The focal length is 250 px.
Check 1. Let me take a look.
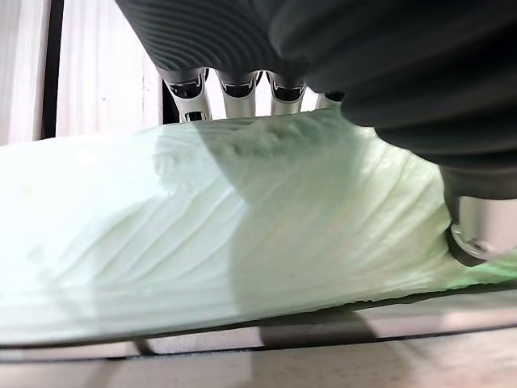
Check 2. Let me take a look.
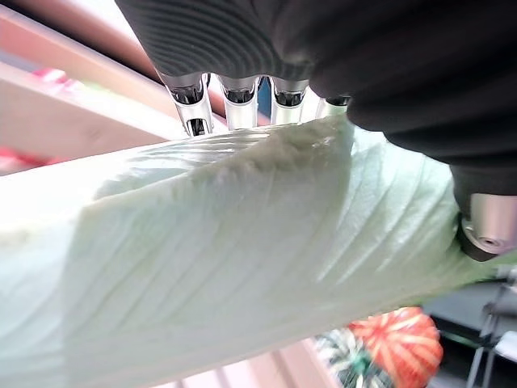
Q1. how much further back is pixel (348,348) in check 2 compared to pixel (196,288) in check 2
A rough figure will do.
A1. My estimate is 19 inches.

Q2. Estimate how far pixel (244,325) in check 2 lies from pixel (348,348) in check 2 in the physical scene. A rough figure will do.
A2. I get 23 inches.

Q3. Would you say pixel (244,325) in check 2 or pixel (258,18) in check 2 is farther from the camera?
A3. I think pixel (244,325) in check 2.

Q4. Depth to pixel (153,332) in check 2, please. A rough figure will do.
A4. Around 3 inches.

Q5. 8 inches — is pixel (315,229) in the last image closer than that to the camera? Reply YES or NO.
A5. YES

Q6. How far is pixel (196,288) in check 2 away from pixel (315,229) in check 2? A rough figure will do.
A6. I get 2 inches.

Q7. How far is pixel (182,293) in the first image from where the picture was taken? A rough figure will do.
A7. 4 inches, roughly.

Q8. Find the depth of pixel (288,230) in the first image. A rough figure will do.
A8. It's about 4 inches away.

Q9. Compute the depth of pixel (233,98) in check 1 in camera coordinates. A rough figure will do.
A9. Looks like 5 inches.

